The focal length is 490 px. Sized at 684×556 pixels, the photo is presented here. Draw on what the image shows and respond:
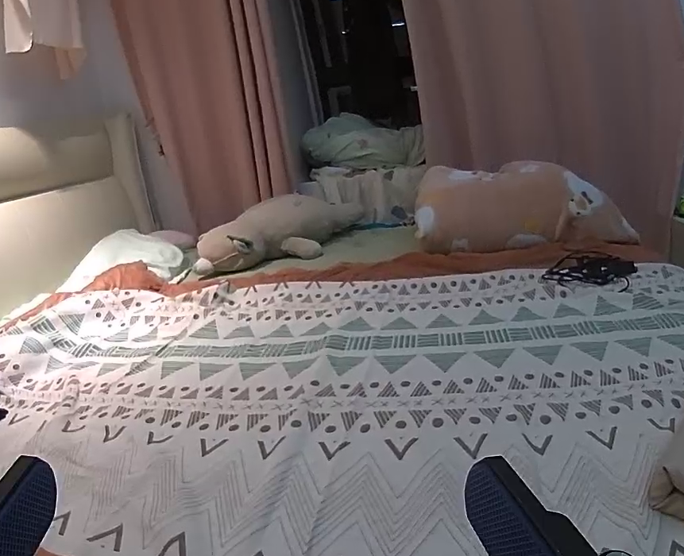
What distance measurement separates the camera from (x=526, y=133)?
172.7cm

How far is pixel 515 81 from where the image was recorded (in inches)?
66.34

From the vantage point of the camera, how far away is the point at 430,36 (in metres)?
1.674

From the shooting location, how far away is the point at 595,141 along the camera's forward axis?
1.669 metres

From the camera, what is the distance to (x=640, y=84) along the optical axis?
1569 mm

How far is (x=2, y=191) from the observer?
1414mm

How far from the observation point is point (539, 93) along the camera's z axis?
167.7 centimetres

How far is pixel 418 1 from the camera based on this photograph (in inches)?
64.45
